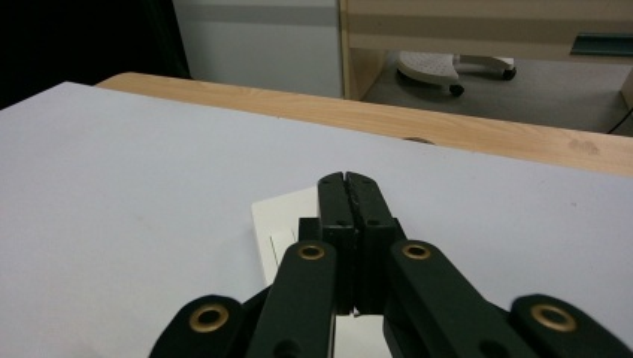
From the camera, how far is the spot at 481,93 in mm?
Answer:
1620 millimetres
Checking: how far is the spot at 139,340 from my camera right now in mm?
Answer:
181 millimetres
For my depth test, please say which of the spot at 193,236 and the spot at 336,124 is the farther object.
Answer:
the spot at 336,124
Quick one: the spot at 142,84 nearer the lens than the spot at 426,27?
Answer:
yes
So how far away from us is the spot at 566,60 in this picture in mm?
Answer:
1098 millimetres
